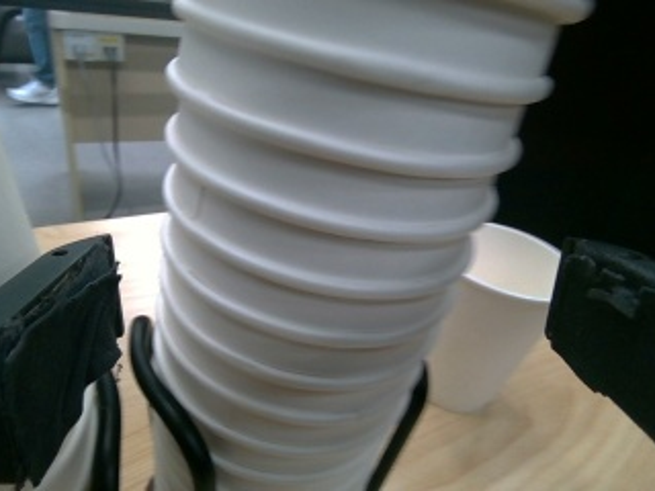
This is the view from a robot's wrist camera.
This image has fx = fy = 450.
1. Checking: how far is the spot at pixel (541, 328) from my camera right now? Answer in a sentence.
I'd say 26.5 centimeters.
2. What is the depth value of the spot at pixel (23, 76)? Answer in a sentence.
I'd estimate 301.6 centimeters.
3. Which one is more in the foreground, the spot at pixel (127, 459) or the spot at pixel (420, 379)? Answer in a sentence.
Pretty sure it's the spot at pixel (420, 379).
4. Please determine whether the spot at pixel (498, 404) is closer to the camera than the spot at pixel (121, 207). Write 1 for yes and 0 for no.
1
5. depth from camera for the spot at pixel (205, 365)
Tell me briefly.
11.3 centimeters.
